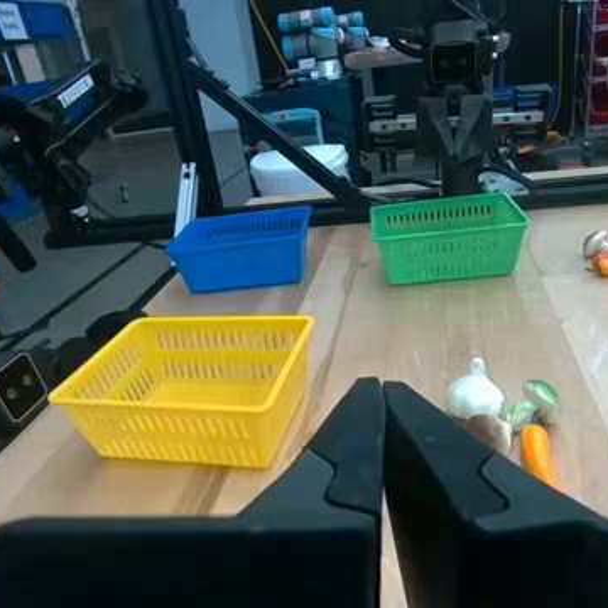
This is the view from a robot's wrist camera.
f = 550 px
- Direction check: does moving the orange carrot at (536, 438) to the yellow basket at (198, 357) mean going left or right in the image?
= left
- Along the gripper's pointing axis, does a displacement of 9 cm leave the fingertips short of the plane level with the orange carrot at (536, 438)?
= Yes
